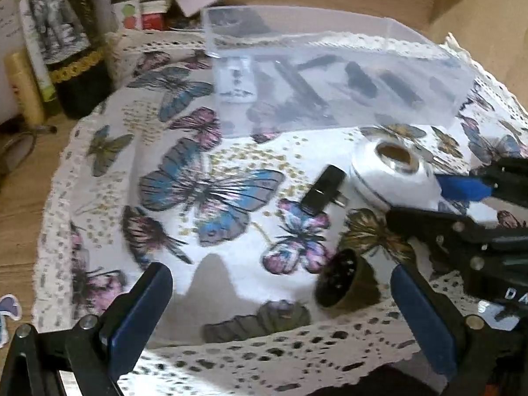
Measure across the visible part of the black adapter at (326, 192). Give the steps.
True span ≈ 2.6 cm
Edges: (313, 183), (344, 206)
Span in the image = √((344 - 313)² + (206 - 183)²) = 39 px
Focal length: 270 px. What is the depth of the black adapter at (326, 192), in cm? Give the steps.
Distance = focal length × true span / span in the image = 270 × 2.6 / 39 = 18.0 cm
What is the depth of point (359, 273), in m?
0.123
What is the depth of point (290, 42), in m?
0.338
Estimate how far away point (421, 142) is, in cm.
23.2
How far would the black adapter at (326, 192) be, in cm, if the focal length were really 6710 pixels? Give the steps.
Distance = focal length × true span / span in the image = 6710 × 2.6 / 39 = 447.3 cm
